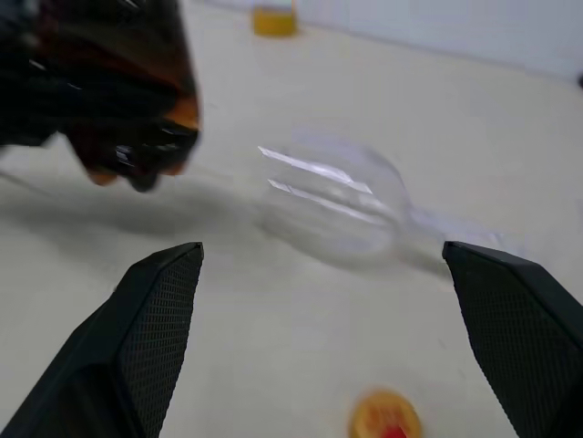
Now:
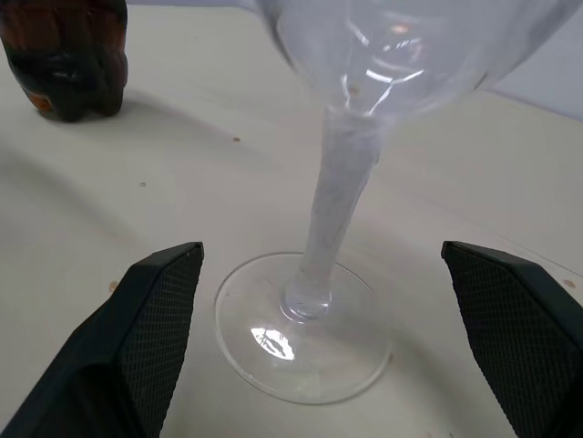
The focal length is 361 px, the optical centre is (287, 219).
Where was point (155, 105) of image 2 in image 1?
hidden
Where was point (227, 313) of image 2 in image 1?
[227, 187]
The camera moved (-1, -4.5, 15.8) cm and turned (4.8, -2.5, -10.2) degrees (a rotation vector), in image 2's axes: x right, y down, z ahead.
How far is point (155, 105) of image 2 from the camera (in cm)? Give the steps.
Same point in image 1: hidden, so can't triangulate
Depth by eye ≈ 28.3 cm
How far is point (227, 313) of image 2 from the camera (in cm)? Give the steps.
Same point in image 1: (227, 187)
Lens distortion: small
With the camera's turn undone = (227, 187) rotated by (-4.8, 2.5, 10.2) degrees = (247, 209)
Parallax in y = 209 − 313 = -104 px
Pixels from centre = 209 − 219 = -10 px
Depth = (focal length × move down − pixels from centre × move ahead) ÷ parallax = (361 × (-4.5) − (-10) × 15.8) ÷ (-104) = (-1624.5 − (-158)) ÷ (-104) = -1466.5 ÷ (-104) = 14.1 cm
